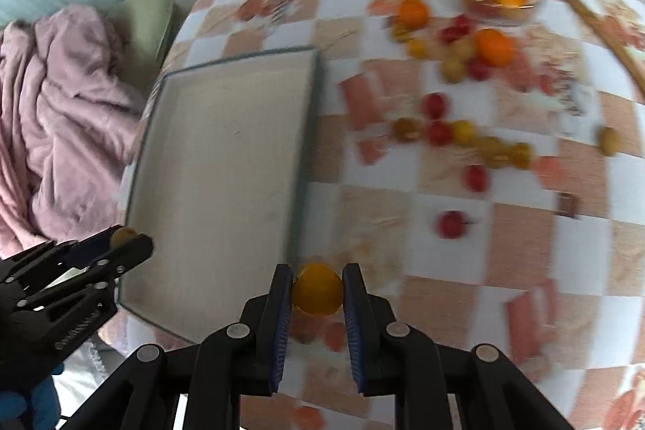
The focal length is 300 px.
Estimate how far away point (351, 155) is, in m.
0.26
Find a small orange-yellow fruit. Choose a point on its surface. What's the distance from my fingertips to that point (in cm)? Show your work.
Where the fingertips would meet: at (317, 281), depth ≈ 12.9 cm
Small orange-yellow fruit: at (318, 289), depth ≈ 11.2 cm
Forward = object depth - fingertip depth = 11.2 - 12.9 = -1.7 cm
Right of the fingertips ≈ 0.0 cm
Down from the fingertips ≈ -0.2 cm
Total distance = √(forward² + right² + down²) = √((-1.7)² + 0.0² + (-0.2)²) = 1.7 cm
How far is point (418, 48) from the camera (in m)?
0.24
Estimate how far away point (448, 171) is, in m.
0.23
